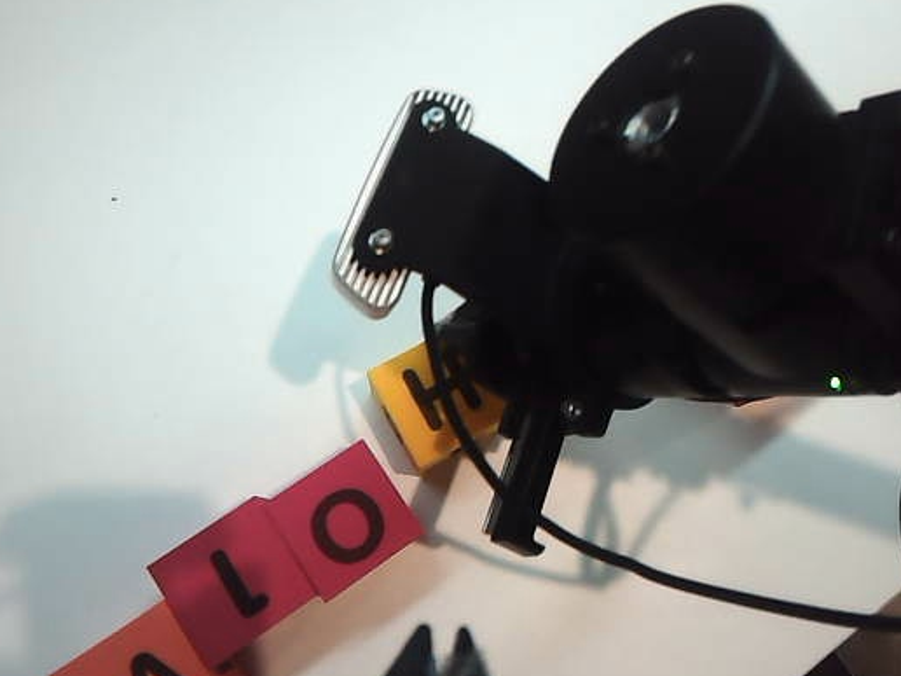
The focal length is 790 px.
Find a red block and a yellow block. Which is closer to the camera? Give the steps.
Red block: at (233, 579), depth ≈ 33.7 cm
Yellow block: at (404, 386), depth ≈ 37.1 cm
Compare the depths: 33.7 < 37.1
Answer: red block
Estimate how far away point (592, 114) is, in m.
0.199
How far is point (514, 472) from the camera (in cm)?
27.6
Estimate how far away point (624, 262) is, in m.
0.185
